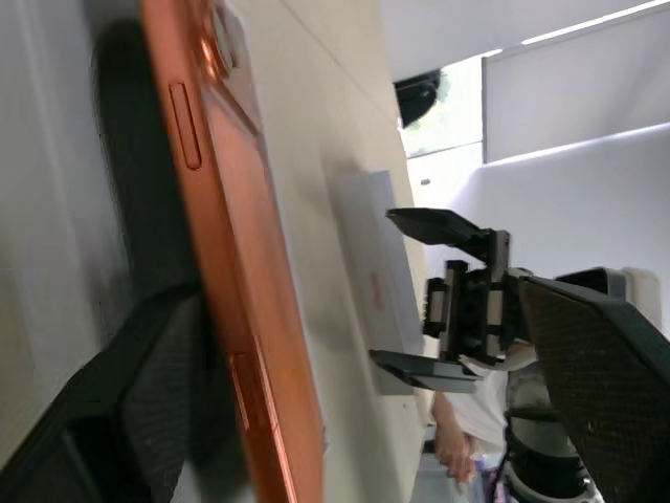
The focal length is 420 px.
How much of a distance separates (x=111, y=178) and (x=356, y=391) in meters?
0.22

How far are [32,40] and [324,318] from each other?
0.19 m

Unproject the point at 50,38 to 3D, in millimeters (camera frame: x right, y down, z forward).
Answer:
(-67, -51, 95)

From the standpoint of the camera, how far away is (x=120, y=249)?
0.10 metres

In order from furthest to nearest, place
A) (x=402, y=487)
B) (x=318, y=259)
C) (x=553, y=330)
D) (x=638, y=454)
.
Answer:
(x=402, y=487) > (x=318, y=259) > (x=553, y=330) > (x=638, y=454)

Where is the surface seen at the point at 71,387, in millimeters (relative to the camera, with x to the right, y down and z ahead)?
(-40, 20, 61)

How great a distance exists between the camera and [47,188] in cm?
8.9

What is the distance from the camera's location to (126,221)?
0.11 meters

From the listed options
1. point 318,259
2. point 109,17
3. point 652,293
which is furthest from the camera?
point 318,259

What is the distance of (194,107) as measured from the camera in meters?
0.08

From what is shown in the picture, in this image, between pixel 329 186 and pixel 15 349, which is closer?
pixel 15 349

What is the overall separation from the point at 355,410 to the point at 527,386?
0.14 meters

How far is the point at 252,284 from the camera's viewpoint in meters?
0.09

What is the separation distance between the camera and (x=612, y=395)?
68 millimetres

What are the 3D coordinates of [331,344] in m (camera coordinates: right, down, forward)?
(-0.003, 0.056, 0.254)

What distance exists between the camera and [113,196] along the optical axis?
0.342 ft

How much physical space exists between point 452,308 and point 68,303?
208 mm

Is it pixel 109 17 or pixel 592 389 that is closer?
pixel 592 389

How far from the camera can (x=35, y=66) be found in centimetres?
9.1

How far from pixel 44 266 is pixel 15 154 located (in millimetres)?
24

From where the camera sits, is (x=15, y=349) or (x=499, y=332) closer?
(x=15, y=349)

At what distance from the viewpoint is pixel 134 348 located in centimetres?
6.5
